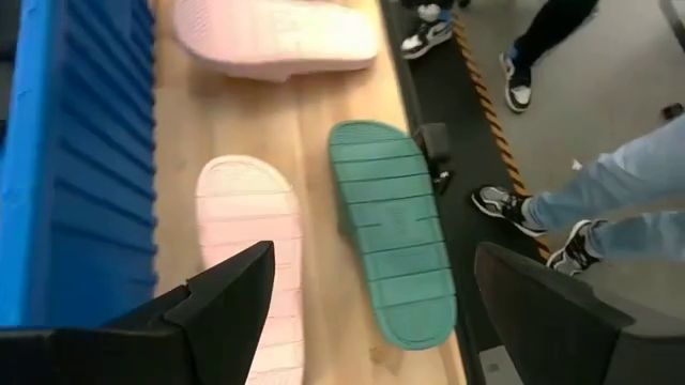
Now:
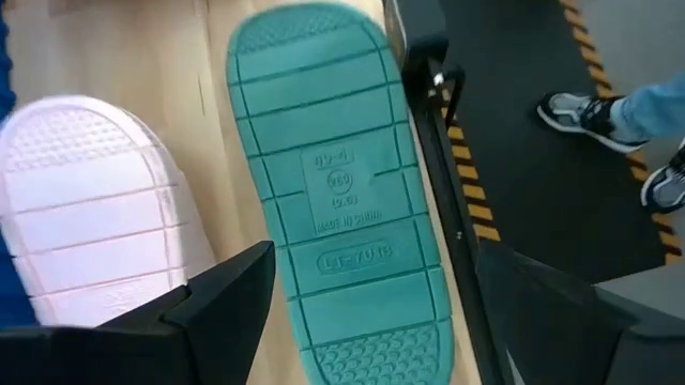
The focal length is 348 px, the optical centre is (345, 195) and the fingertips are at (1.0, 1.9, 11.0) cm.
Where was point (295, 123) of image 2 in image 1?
[373, 188]
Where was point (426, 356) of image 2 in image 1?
[441, 315]
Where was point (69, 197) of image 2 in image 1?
[239, 215]
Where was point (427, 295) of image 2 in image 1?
[442, 282]
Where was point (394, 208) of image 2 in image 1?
[426, 237]
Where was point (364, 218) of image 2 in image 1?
[411, 241]
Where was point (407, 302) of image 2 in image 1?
[432, 285]
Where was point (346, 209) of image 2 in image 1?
[402, 236]
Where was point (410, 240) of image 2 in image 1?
[434, 254]
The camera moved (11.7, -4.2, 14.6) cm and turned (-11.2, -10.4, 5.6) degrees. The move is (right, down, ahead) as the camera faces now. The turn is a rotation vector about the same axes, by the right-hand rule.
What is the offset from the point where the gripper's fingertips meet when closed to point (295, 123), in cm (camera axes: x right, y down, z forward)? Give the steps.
Same point in image 1: (373, 188)
Lens distortion: small
With the camera's turn undone = (373, 188) rotated by (11.2, 10.4, -5.6) degrees = (436, 111)
Shift in x = 436 − 295 = 141 px
Pixels from centre = 436 − 345 = 91 px
Depth = (focal length × move right − pixels from centre × move ahead) / shift = (348 × 11.7 − 91 × 14.6) / 141 = (4071.6 − 1328.6) / 141 = 2743 / 141 = 19.5 cm
Right of the camera = (x − centre x) × depth / focal length = (295 − 345) × 19.5 / 348 = -2.8 cm
Down from the camera = (y − centre y) × depth / focal length = (123 − 195) × 19.5 / 348 = -4.0 cm
Offset = (right, down, depth) − fingertips = (-2.8, -4.0, 19.5) − (1.0, 1.9, 11.0) = (-3.8, -5.9, 8.5) cm
Between the fingers? no
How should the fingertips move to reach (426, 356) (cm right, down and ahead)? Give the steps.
Same point in image 1: (441, 315)
Lens distortion: small
With the camera's turn undone = (441, 315) rotated by (11.2, 10.4, -5.6) degrees = (516, 235)
Shift in y = 235 − 356 = -121 px
Pixels from centre = 235 − 195 = 40 px
Depth = (focal length × move down − pixels from centre × move ahead) / shift = (348 × (-4.2) − 40 × 14.6) / (-121) = (-1461.6 − 584) / (-121) = -2045.6 / (-121) = 16.9 cm
Right of the camera = (x − centre x) × depth / focal length = (426 − 345) × 16.9 / 348 = 3.9 cm
Down from the camera = (y − centre y) × depth / focal length = (356 − 195) × 16.9 / 348 = 7.8 cm
Offset = (right, down, depth) − fingertips = (3.9, 7.8, 16.9) − (1.0, 1.9, 11.0) = (2.9, 5.9, 5.9) cm
Between the fingers? no
